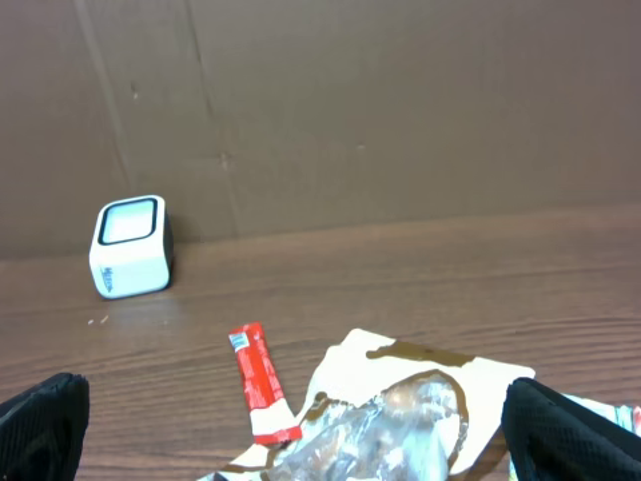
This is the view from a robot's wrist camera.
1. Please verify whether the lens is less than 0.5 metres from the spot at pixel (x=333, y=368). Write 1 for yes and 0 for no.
1
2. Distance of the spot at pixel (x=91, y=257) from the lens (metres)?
0.508 metres
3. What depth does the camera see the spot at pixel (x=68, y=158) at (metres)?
0.615 metres
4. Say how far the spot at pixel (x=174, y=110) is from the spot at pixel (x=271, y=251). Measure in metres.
0.235 metres
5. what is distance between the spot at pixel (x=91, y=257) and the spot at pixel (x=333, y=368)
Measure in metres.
0.336 metres
